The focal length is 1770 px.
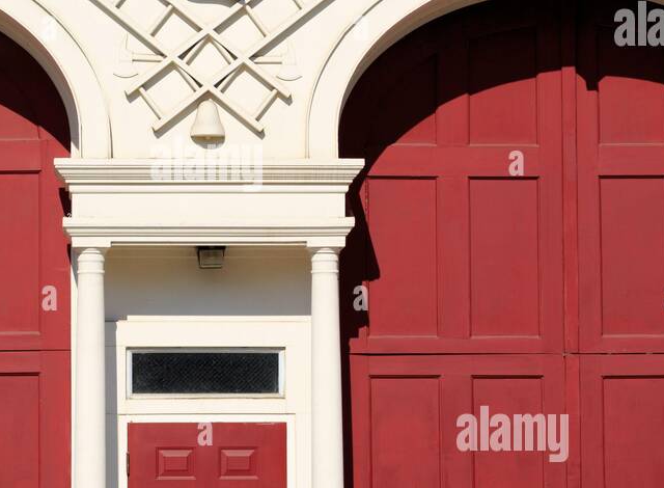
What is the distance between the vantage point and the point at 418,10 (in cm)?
1320

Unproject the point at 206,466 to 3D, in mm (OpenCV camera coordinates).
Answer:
(-921, 1639, 13022)

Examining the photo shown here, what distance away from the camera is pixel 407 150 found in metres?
13.6

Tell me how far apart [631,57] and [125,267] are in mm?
4238

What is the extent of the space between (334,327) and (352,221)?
776 mm

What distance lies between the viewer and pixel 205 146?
12894 mm

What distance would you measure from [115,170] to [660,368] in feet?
14.4

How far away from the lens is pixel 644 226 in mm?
13695

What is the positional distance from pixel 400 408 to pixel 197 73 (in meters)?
2.95

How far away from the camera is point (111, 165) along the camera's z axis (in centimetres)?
1266

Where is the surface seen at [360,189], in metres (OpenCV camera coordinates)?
(0.22, -0.41, 13.50)

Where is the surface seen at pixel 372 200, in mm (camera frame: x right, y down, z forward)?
(311, -329, 13545)

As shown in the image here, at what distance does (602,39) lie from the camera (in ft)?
45.4

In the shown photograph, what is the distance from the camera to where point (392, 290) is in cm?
1353

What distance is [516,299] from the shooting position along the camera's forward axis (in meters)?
13.6

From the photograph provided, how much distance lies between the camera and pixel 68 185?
1272 cm

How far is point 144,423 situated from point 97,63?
2.67 metres

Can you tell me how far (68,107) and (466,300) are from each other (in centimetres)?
335
